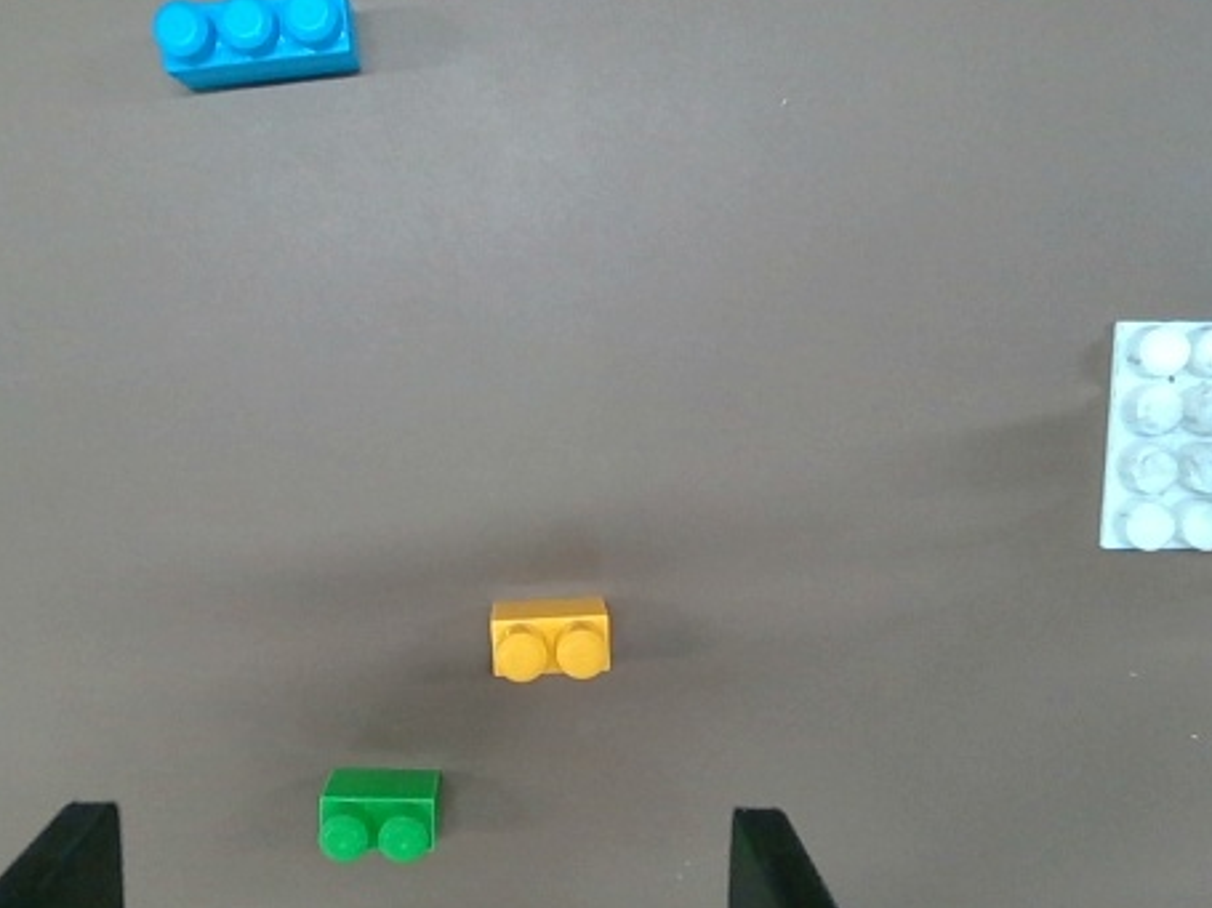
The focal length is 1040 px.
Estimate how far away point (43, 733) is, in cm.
59.7
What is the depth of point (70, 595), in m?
0.585
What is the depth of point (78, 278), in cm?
55.9
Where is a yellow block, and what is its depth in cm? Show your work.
Pixel: (555, 635)
Endpoints: (494, 641), (608, 636)
Size in pixels = √((608 − 494)² + (641 − 636)²) = 114 px
Real size ≈ 6.1 cm
Depth = focal length × real size / size in pixels = 1040 × 6.1 / 114 = 55.6 cm
